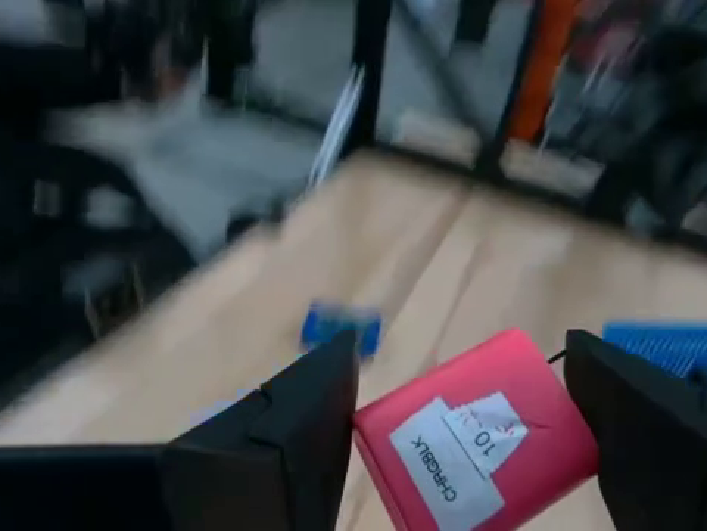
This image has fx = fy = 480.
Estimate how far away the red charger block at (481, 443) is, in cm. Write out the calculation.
Actual size: about 3.7 cm
Endpoints: (382, 498), (569, 396)
Apparent size = sqrt((569 - 382)^2 + (498 - 396)^2) = 213 px
Depth = focal length * actual size / apparent size = 480 * 3.7 / 213 = 8.3 cm
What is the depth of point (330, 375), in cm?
8.0
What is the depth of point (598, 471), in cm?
8.8
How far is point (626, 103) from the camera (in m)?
0.427
